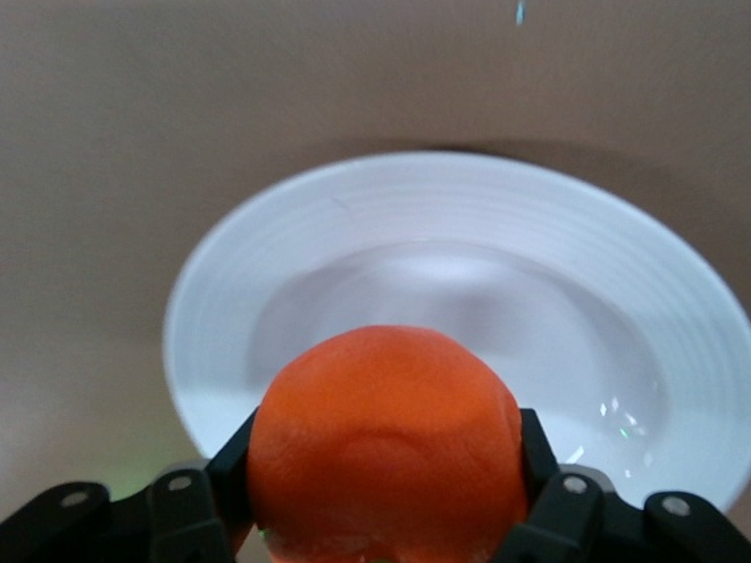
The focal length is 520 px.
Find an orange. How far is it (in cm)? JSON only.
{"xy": [384, 455], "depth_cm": 11.1}
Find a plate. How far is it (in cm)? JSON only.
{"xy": [613, 333], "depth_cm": 18.4}
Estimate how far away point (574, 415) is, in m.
0.211
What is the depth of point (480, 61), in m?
0.157
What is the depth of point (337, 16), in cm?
15.7
